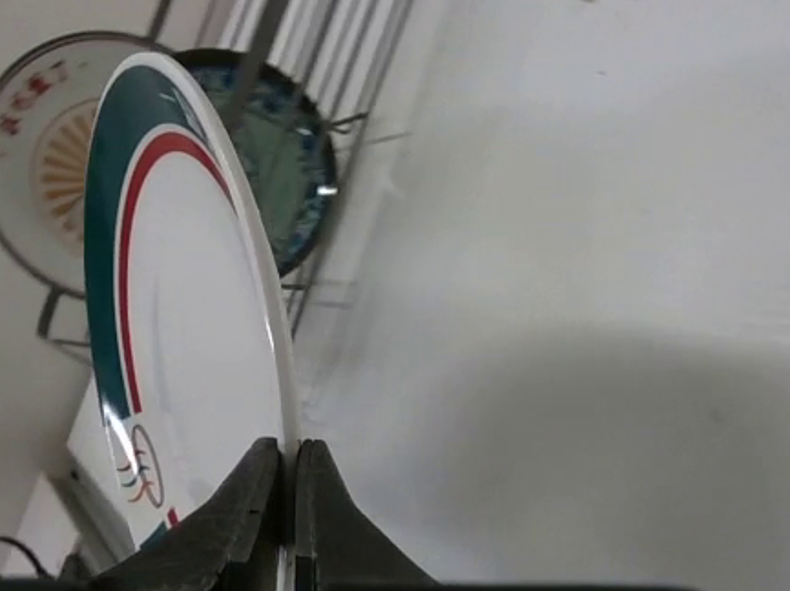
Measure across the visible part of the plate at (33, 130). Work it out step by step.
True span: about 16.8 cm
Opposite edges: (13, 258), (78, 34)
Span in the image = sqrt((78 - 13)^2 + (258 - 34)^2) = 233 px
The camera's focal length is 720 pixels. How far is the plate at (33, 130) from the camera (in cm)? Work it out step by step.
Distance from the camera = focal length * true span / span in the image = 720 * 16.8 / 233 = 51.9 cm
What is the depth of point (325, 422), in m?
0.399
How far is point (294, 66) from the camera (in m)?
0.598
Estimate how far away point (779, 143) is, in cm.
23.5
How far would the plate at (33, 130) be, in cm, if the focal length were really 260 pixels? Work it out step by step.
Distance from the camera = focal length * true span / span in the image = 260 * 16.8 / 233 = 18.7 cm
